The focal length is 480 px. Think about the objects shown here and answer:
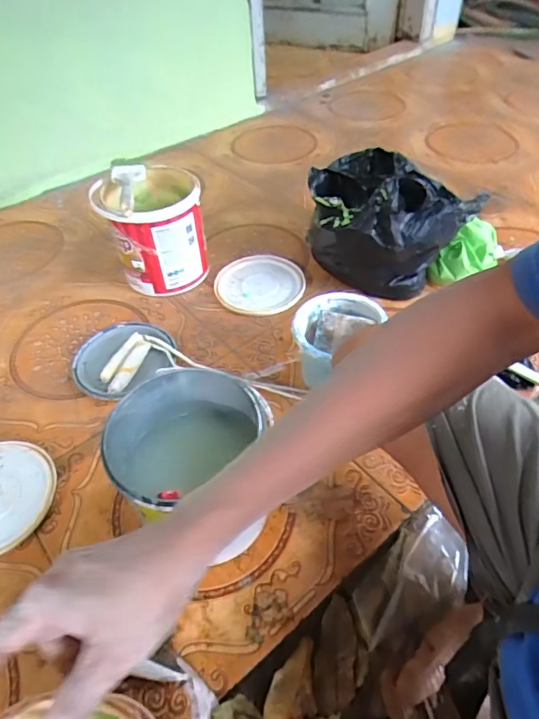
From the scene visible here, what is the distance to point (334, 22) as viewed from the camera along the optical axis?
211.5 centimetres

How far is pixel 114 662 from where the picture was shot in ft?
0.780

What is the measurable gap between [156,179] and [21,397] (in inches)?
19.69

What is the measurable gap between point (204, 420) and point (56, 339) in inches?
16.73

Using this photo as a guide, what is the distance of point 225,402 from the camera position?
0.620 metres

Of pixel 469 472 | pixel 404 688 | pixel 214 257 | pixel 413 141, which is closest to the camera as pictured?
pixel 469 472

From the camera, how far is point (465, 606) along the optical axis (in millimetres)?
584

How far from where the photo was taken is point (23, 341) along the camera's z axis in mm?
911

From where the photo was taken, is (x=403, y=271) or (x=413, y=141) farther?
(x=413, y=141)

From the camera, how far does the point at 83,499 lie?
0.680 meters

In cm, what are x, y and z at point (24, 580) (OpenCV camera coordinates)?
(-30.7, 27.6, 60.0)

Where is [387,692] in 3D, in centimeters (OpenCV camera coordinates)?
(12.8, 36.1, 51.9)

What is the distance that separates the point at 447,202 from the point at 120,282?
659 millimetres

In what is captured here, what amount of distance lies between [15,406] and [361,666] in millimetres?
644

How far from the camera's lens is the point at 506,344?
11.38 inches

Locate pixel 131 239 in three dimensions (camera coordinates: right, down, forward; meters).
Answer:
(-0.254, -0.221, 0.879)

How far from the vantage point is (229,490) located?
26.2 centimetres

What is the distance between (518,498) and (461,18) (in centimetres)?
241.6

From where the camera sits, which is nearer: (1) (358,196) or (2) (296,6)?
(1) (358,196)

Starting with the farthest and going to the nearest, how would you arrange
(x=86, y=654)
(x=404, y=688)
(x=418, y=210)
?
(x=418, y=210), (x=404, y=688), (x=86, y=654)

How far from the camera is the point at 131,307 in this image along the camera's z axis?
952mm

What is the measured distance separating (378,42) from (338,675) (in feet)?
7.399

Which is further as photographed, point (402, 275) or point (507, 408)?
point (402, 275)
